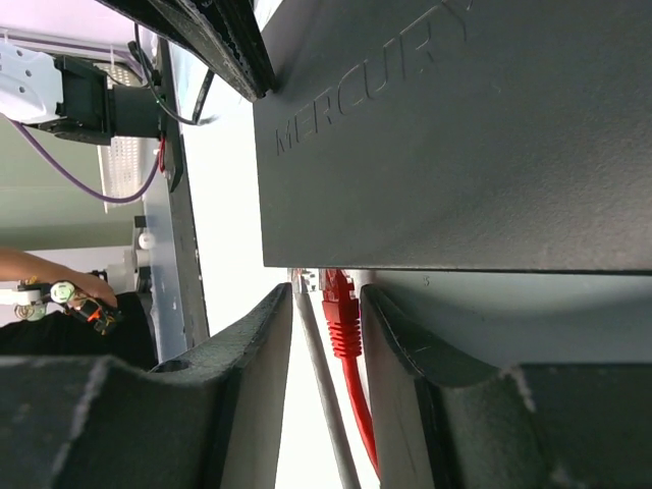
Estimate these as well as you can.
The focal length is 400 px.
1. Now find how far pixel (100, 99) is from pixel (183, 464).
A) 1135 mm
B) 522 mm
B
2. Now find how far pixel (393, 467) is from the plug at (340, 306).
A) 19 mm
B) 39 mm
C) 79 mm
D) 9 mm
C
3. Now find how far pixel (257, 97) is from pixel (548, 253).
A) 132 mm
B) 270 mm
A
4. Now find how far pixel (129, 28) is from pixel (240, 349).
A) 1606 mm
B) 884 mm
C) 2916 mm
D) 487 mm
B
